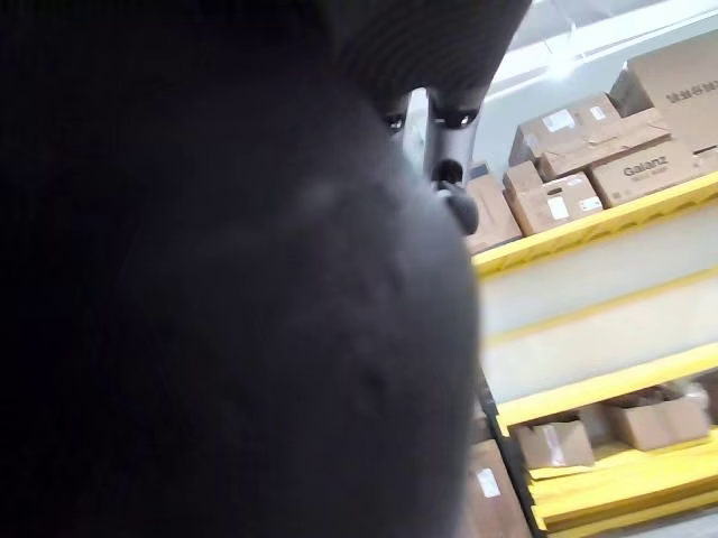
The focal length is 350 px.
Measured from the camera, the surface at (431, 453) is 0.061 metres away.
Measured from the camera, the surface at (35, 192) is 0.048 metres away.
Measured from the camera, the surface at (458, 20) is 0.063 metres away.
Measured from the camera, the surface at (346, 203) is 0.061 metres away.
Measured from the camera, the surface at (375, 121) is 0.064 metres away.
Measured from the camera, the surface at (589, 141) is 0.965 metres away.
